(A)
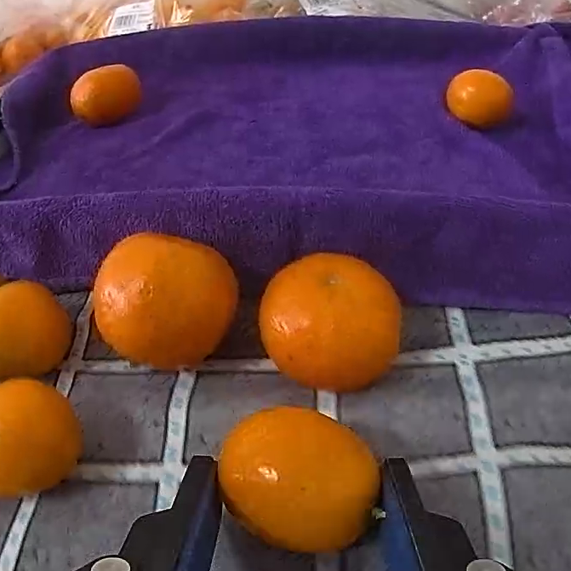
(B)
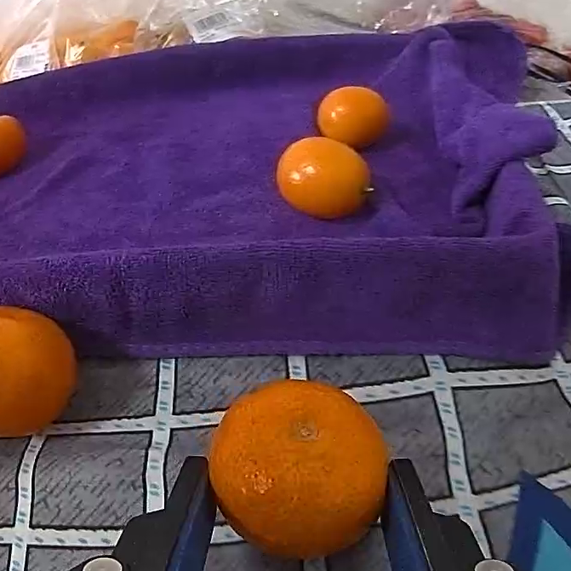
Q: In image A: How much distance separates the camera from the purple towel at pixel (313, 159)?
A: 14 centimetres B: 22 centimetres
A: B
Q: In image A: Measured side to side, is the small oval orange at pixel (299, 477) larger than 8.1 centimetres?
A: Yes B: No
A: B
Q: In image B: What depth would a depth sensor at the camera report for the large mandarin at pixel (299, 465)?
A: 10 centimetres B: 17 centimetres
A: A
